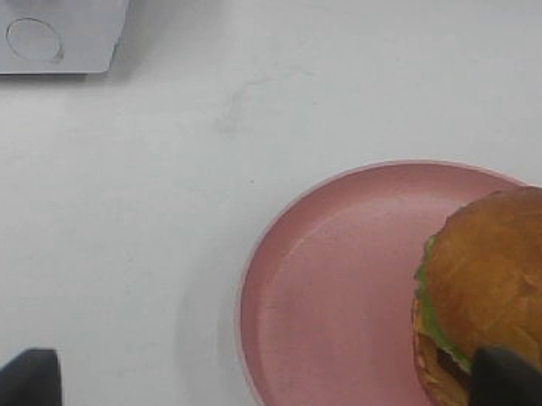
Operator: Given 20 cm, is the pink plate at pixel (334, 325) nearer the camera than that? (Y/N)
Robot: N.
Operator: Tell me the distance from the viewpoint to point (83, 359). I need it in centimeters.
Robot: Roughly 39.6 cm.
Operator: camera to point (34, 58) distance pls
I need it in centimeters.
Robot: Roughly 51.2 cm.
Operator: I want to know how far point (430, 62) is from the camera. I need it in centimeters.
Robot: Roughly 54.9 cm.
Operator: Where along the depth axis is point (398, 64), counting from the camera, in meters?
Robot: Roughly 0.548 m.
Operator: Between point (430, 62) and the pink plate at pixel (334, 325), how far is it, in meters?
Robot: Roughly 0.243 m.
